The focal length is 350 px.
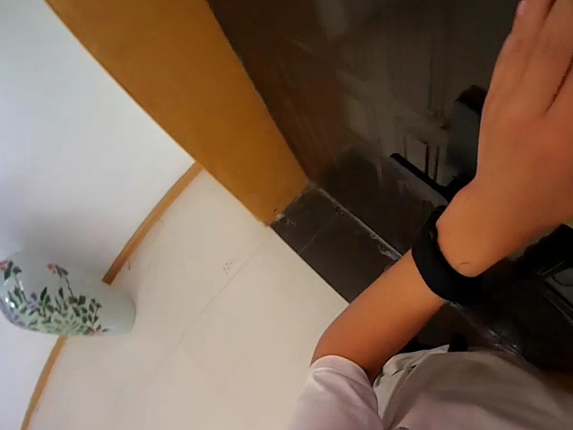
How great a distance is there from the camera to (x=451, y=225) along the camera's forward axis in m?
0.220

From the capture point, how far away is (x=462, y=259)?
0.693ft

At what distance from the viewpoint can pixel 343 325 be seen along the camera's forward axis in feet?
1.043

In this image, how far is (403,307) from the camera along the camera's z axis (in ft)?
0.856

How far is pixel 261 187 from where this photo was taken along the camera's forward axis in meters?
1.614

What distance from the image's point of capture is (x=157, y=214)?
7.620ft

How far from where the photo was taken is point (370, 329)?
0.929 feet

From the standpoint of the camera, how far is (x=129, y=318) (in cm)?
199.5

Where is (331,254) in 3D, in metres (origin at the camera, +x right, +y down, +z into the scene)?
(0.222, 0.198, 1.709)

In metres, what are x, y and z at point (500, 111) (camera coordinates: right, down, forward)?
(0.113, -0.060, 0.158)

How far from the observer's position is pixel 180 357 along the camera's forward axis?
196.3 centimetres
